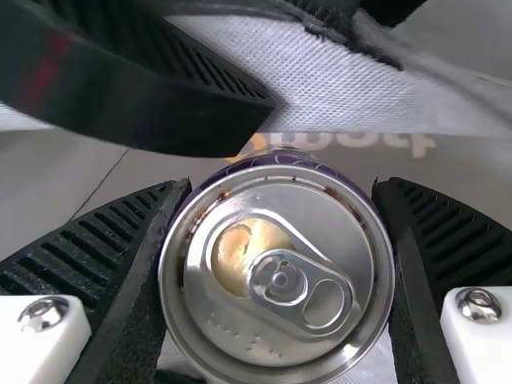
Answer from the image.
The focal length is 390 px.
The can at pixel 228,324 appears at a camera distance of 3.6 inches.
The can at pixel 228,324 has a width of 2.2 inches.
